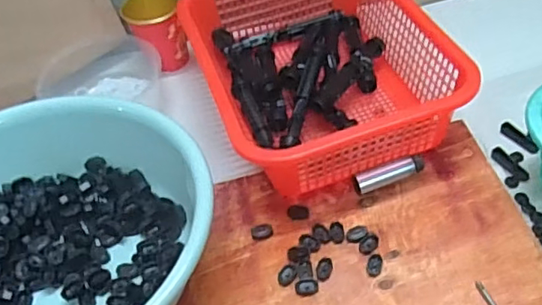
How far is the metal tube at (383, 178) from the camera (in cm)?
57.5
